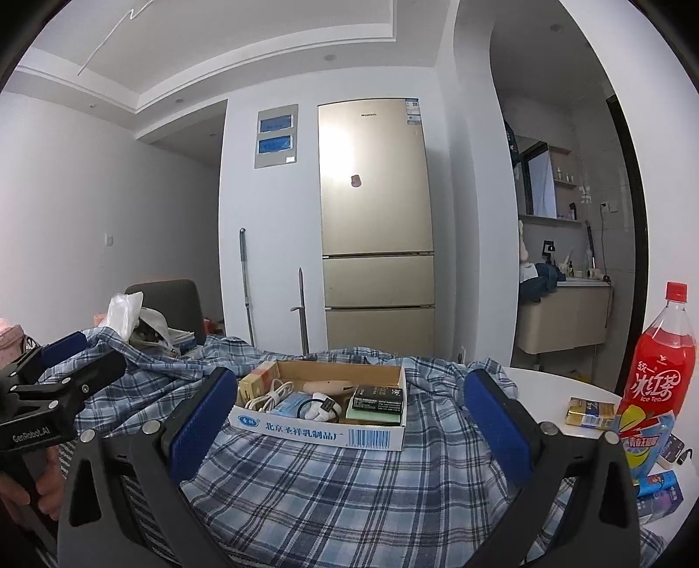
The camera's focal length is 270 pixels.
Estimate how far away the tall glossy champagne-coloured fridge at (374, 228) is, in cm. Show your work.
Physical size ≈ 51.2 cm
Edge pixels: (322, 230), (431, 226)
Size in pixels = √((431 − 322)² + (230 − 226)²) = 109 px
Depth = focal length × physical size / size in pixels = 270 × 51.2 / 109 = 126.8 cm
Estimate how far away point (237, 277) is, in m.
1.871
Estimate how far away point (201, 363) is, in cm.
48.8
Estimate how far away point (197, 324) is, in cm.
101.9
